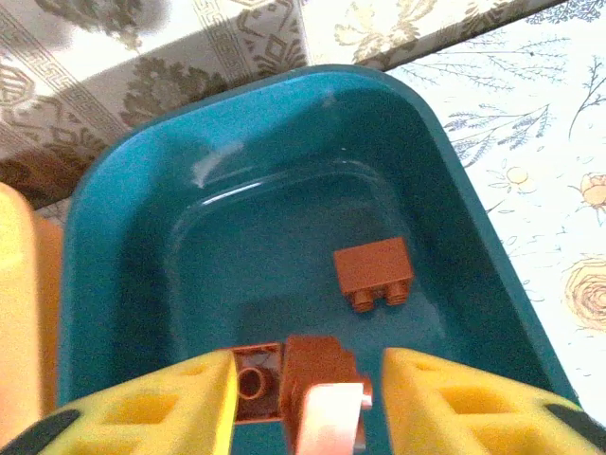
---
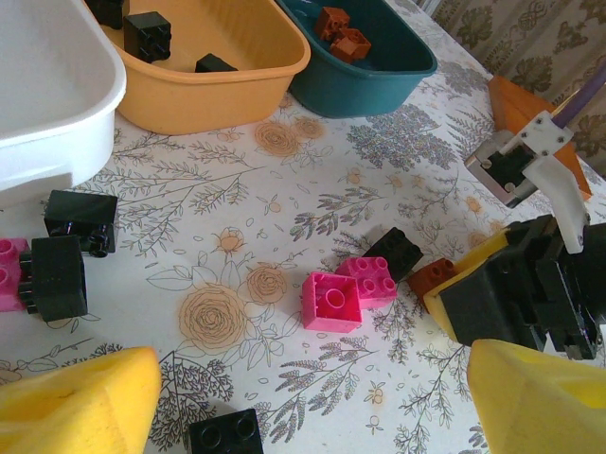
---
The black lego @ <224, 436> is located 0.104 meters from the end effector's fingertips.
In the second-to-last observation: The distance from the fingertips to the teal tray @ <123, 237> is 0.132 meters.
